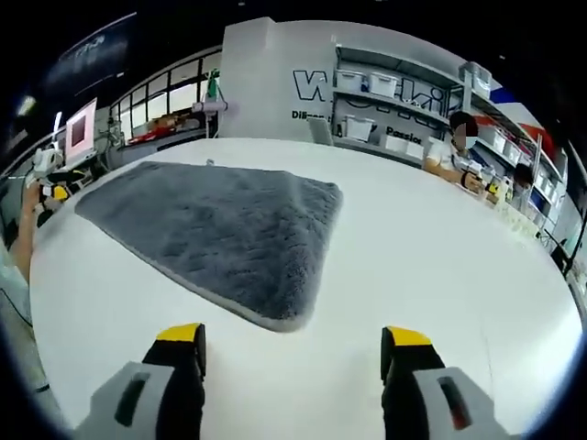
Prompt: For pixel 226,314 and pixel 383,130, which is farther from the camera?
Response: That would be pixel 383,130.

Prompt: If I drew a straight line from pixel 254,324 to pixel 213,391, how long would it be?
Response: Straight line: 0.065 m.

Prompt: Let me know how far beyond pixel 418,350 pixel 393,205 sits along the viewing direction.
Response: by 0.276 m

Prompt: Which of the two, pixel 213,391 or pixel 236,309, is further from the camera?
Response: Pixel 236,309 is farther.

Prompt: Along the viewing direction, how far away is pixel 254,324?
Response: I'd estimate 0.140 m.

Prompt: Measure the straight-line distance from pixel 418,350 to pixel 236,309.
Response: 0.134 m

